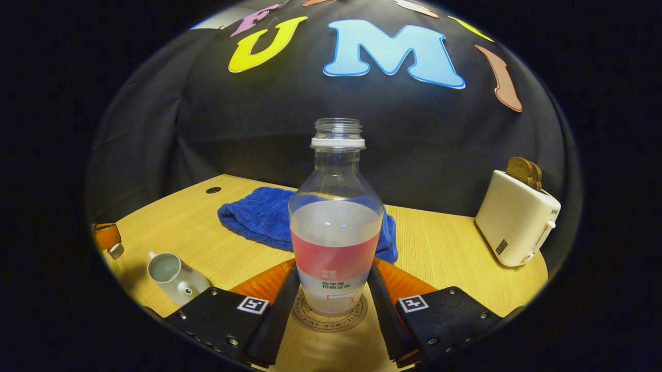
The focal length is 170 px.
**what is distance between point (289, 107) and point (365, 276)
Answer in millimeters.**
443mm.

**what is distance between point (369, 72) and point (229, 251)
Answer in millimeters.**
483mm.

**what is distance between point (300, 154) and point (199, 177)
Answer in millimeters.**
492mm.

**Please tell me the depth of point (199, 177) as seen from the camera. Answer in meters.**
0.534m.

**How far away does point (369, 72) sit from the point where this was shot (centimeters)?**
27.7cm.

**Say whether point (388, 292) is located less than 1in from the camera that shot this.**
No.

